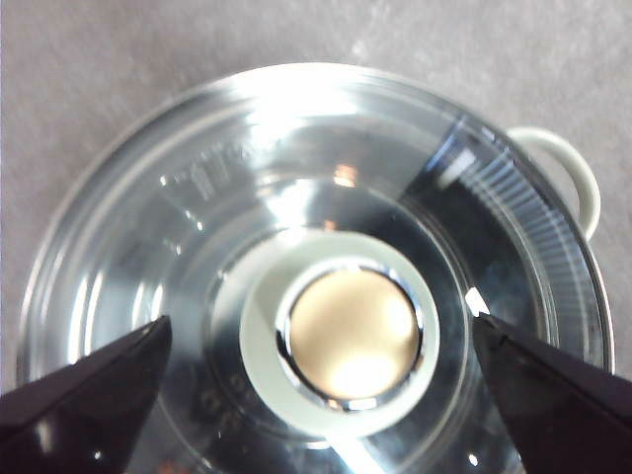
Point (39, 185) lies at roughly 32.9 cm from the camera.
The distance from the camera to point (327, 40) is 37.0 cm.
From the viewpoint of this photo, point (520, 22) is 38.7 cm away.
